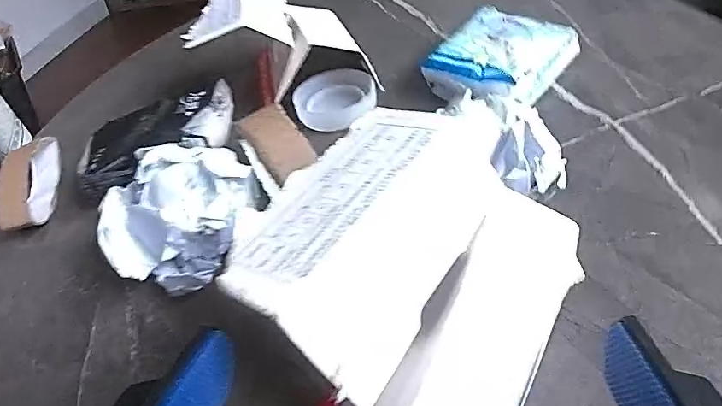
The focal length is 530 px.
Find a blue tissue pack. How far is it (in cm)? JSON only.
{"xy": [510, 56], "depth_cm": 24.3}
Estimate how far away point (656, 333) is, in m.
0.145
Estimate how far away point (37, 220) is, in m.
0.202
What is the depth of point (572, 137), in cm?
22.1
